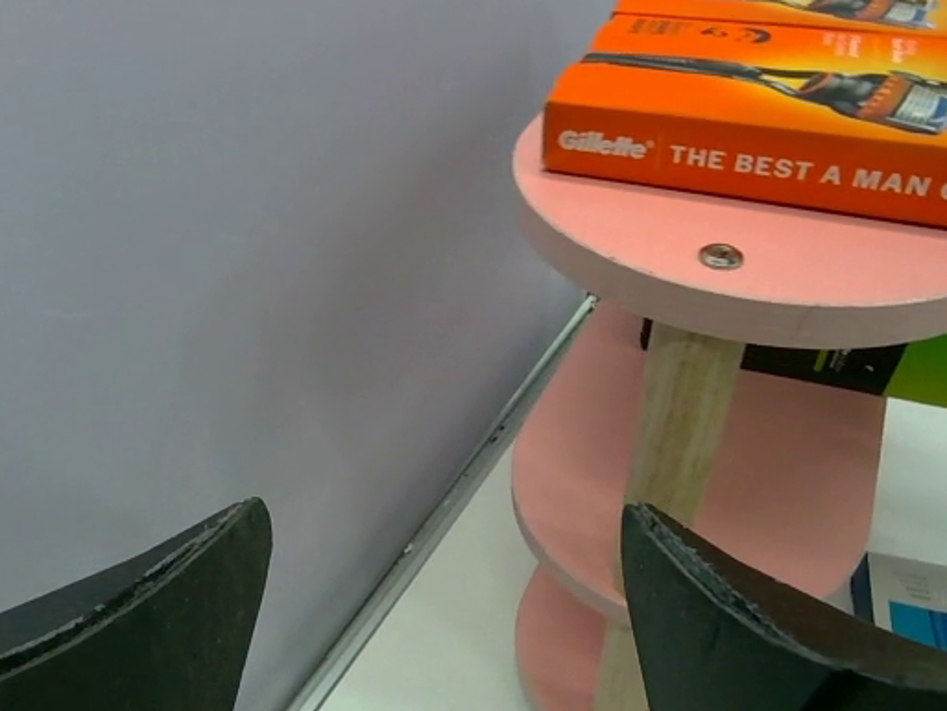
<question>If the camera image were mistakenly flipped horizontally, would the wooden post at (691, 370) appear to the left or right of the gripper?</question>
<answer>left</answer>
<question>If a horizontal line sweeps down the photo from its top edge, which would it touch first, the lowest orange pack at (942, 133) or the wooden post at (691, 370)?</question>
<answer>the lowest orange pack</answer>
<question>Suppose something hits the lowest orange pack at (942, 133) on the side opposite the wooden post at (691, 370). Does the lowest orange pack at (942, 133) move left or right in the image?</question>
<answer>left</answer>
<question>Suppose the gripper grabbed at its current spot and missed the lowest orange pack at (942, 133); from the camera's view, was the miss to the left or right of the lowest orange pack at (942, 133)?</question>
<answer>left</answer>
